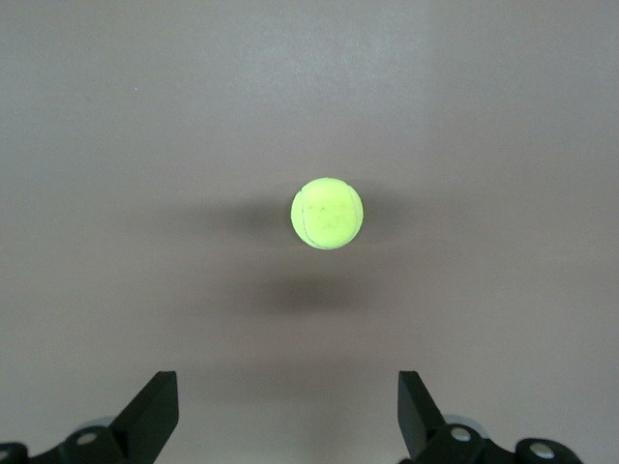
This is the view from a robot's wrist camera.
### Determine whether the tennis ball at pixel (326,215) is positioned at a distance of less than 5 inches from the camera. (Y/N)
N

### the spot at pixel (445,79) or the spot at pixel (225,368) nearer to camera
the spot at pixel (445,79)

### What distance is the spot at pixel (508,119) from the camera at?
13.8 inches

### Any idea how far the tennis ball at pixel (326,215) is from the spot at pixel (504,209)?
7.5 inches

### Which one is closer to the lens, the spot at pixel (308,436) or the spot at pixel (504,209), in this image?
the spot at pixel (504,209)

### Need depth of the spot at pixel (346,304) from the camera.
15.8 inches

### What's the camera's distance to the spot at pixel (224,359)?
16.4 inches

